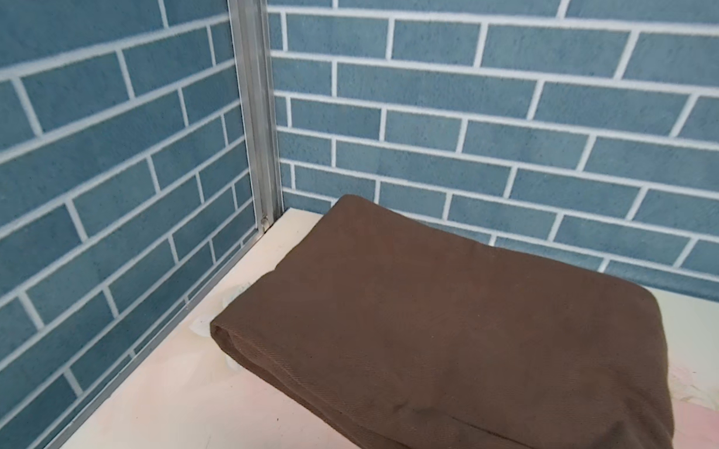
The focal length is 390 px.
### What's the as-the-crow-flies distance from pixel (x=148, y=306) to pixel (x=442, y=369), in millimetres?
Roughly 305 millimetres

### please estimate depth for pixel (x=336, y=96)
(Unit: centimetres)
Roughly 50.1 centimetres

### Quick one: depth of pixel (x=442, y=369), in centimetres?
Roughly 30.6 centimetres

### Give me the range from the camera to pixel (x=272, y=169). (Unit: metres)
Roughly 0.546 metres

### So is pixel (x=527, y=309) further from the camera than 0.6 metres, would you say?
No

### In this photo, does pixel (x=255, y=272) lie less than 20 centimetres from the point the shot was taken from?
No

